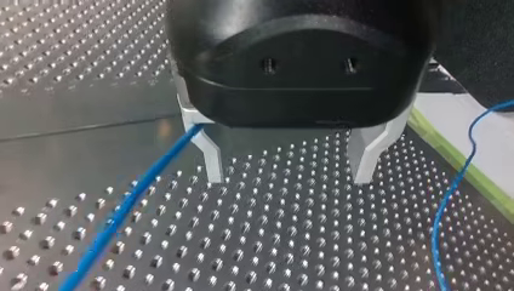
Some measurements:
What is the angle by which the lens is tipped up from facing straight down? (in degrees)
51 deg

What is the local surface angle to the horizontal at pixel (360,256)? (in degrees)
0 deg

